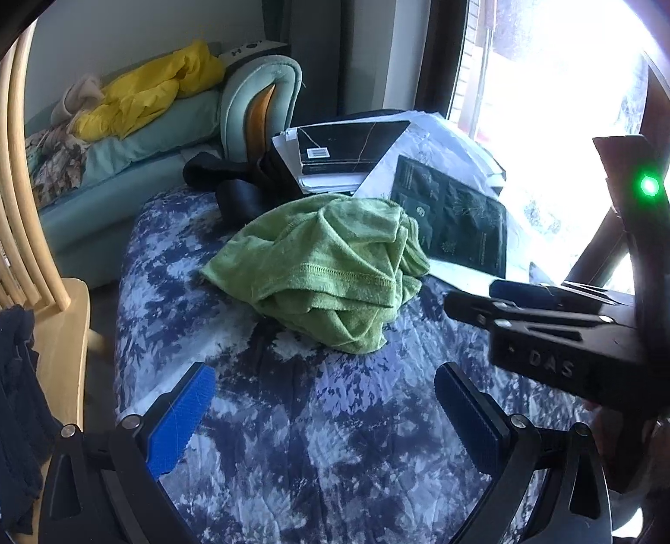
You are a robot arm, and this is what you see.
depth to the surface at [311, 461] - 7.5 inches
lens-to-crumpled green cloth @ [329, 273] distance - 8.9 inches
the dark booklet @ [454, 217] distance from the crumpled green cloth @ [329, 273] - 7.9 inches
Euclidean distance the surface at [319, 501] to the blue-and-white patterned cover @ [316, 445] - 1.9 inches
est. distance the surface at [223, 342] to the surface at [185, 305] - 2.7 inches
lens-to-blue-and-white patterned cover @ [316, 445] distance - 7.9 inches
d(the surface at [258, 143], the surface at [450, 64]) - 17.6 inches
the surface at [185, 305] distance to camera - 11.2 inches
